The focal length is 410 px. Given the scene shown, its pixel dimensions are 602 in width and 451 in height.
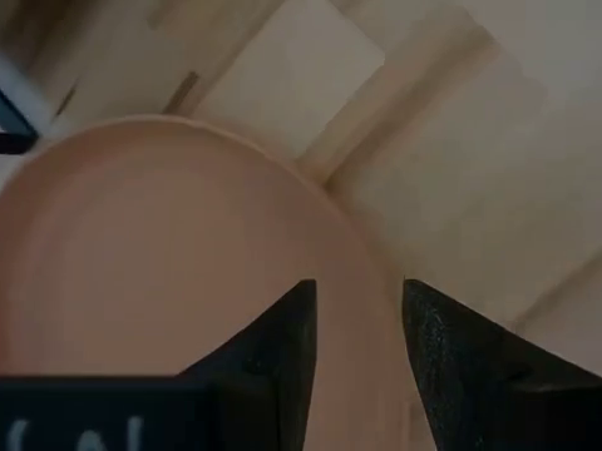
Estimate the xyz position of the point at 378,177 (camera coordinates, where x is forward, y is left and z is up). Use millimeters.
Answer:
(140, -27, 17)

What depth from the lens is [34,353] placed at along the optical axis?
18.5cm

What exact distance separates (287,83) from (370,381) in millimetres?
112

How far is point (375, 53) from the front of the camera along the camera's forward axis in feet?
0.45

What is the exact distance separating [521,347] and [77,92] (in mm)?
178

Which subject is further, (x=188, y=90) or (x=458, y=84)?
(x=188, y=90)

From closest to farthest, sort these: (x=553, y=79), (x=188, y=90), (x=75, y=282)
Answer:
(x=553, y=79) < (x=188, y=90) < (x=75, y=282)

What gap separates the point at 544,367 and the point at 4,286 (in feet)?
0.68

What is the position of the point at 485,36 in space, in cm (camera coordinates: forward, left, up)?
(12.7, -6.0, 6.1)

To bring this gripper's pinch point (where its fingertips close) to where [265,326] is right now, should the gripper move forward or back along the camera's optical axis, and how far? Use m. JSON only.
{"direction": "back", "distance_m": 0.032}

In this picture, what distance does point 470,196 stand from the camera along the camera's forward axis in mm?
133

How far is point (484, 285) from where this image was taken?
135 mm

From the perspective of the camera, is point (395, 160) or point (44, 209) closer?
point (395, 160)

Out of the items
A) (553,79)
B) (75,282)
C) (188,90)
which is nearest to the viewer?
(553,79)

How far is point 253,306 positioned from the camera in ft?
0.51

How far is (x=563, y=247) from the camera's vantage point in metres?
0.13

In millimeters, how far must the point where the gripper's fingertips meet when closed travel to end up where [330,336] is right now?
49

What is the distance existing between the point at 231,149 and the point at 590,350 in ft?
0.47

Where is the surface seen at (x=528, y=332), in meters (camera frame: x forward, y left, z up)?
(0.133, -0.078, -0.037)

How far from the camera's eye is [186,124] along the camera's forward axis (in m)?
0.15

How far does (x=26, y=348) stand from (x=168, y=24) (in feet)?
0.50

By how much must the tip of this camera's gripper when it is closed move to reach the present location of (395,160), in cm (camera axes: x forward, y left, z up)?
(3.0, -1.5, 4.2)

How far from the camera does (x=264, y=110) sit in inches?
5.84

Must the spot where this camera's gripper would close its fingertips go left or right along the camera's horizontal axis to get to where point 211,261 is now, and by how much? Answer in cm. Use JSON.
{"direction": "left", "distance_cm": 5.2}

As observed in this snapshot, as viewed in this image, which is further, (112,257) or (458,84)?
(112,257)

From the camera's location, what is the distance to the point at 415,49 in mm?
133

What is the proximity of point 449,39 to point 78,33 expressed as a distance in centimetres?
14.1
